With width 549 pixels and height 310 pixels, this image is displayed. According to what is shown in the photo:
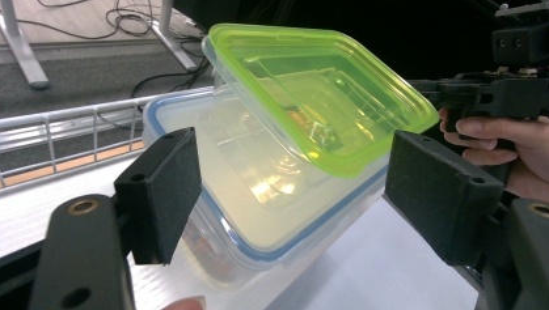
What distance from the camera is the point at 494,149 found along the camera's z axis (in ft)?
0.865

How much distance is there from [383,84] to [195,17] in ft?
6.726

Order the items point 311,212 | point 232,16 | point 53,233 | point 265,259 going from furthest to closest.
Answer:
point 232,16 > point 311,212 > point 265,259 > point 53,233

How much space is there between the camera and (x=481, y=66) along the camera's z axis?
3.425 ft

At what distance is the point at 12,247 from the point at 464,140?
1.579ft

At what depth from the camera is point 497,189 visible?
73mm

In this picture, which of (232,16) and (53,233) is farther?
(232,16)

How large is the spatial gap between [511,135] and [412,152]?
212mm

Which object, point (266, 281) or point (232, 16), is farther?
point (232, 16)

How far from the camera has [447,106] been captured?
0.833 ft

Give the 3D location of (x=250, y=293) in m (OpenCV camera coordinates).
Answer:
(-0.031, 0.184, 0.375)

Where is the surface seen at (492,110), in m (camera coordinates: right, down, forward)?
(0.175, -0.036, 0.226)

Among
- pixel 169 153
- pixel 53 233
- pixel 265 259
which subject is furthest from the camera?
pixel 265 259

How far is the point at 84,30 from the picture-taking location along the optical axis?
65.18 inches

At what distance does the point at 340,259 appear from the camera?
0.490 meters

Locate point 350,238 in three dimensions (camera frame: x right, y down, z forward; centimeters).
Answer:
(14.2, 15.7, 52.9)

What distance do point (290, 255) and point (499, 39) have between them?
28.5 cm

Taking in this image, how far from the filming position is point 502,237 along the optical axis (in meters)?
0.070

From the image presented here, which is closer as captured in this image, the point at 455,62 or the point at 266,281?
the point at 266,281

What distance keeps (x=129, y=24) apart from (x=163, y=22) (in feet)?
0.798

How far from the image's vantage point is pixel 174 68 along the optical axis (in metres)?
1.789

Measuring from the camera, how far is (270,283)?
0.396 metres

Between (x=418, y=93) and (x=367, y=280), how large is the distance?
363 millimetres
